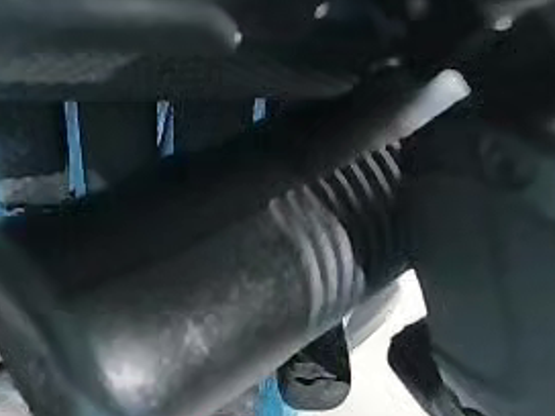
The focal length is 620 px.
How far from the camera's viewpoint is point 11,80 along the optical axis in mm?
65

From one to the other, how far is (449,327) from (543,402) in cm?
1.3

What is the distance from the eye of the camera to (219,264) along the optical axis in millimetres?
71

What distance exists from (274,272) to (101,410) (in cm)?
2.7

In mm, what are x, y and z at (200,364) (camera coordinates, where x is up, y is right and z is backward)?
(-18, -9, -70)

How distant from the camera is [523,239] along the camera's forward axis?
6.8 cm

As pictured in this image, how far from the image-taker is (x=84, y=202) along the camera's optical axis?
0.071 m

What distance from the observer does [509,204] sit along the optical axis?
0.068 metres

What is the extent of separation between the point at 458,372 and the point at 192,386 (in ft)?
0.118

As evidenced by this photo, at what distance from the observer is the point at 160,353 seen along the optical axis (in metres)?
0.070

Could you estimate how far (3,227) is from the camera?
6.7 cm

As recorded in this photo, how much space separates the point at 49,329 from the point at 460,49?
53 mm

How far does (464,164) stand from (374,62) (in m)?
0.015

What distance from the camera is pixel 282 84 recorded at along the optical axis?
74 mm

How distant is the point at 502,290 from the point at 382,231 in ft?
0.053

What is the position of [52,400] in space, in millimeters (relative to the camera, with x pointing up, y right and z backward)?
(-24, -28, -71)

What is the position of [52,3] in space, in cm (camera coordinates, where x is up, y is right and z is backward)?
(1.9, -2.1, -5.7)

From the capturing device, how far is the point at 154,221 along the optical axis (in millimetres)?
70
